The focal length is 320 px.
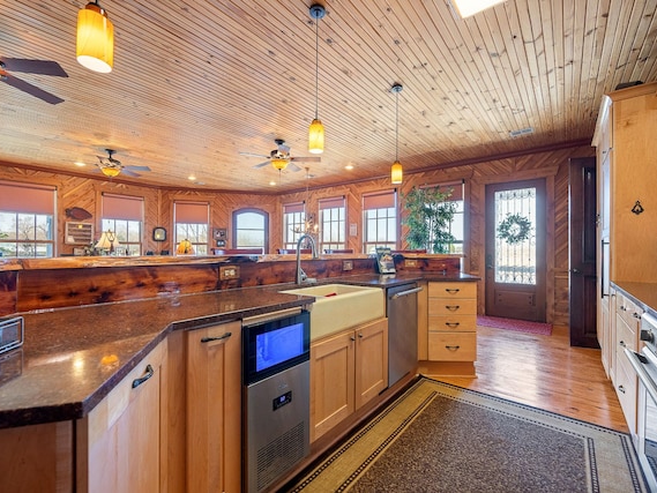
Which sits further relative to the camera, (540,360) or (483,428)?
(540,360)

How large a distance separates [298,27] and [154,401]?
8.13ft

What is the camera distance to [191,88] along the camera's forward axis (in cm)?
324

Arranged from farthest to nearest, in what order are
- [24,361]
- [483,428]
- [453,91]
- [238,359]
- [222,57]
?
[453,91], [222,57], [483,428], [238,359], [24,361]

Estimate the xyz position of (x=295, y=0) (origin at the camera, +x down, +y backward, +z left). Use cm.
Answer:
(-159, -209, 22)

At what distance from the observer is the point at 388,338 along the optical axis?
7.87ft

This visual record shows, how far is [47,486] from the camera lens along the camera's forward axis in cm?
64

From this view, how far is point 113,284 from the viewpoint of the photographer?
1.60 metres

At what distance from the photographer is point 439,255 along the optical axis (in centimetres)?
344

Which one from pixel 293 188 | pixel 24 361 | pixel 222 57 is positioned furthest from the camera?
pixel 293 188

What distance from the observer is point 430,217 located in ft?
18.4

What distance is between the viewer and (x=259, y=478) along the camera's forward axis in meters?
1.44

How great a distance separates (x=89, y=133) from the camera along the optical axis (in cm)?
454

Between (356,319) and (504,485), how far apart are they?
3.64 ft

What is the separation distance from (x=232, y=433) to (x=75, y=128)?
484 centimetres

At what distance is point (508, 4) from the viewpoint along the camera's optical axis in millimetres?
2094

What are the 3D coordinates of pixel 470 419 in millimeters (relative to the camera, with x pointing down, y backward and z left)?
(1183, -2193, -971)

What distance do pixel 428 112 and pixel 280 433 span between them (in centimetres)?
360

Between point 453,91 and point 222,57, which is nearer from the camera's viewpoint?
point 222,57

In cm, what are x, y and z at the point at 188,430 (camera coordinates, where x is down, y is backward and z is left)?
(70, -124, 53)

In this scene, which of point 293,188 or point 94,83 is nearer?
point 94,83

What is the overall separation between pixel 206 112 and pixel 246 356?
3367mm

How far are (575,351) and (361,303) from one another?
9.89ft
